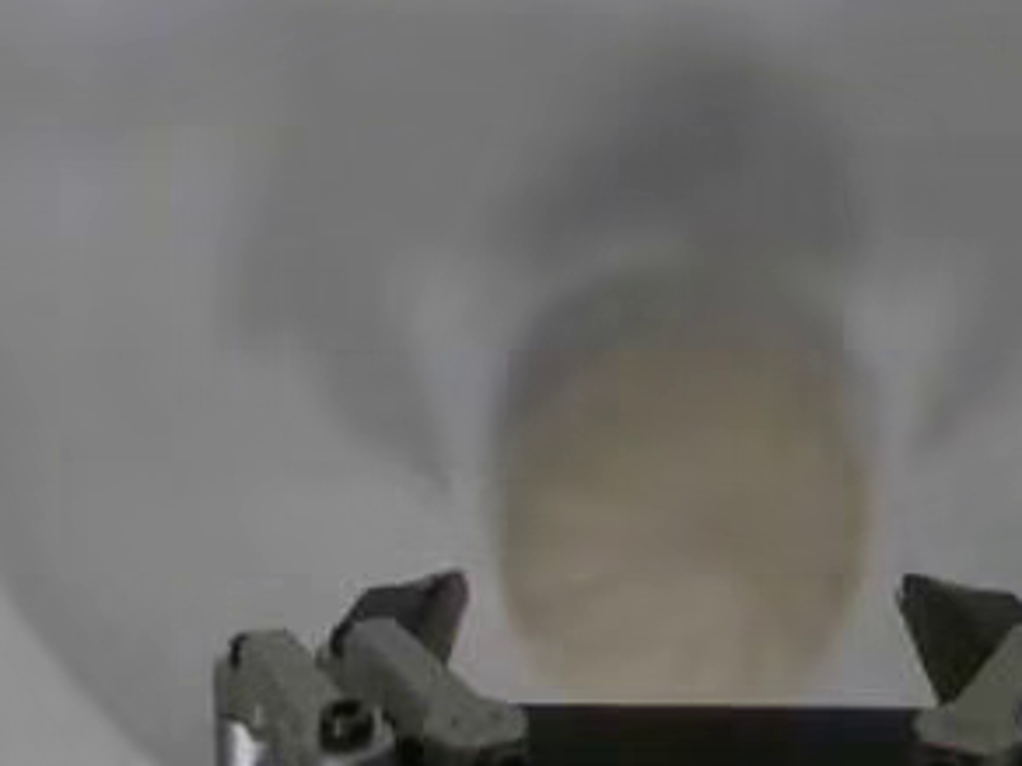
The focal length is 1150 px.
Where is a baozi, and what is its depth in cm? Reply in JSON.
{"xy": [680, 519], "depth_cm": 26.4}
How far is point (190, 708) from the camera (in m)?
0.250
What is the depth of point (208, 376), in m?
0.248
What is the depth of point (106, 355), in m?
0.245
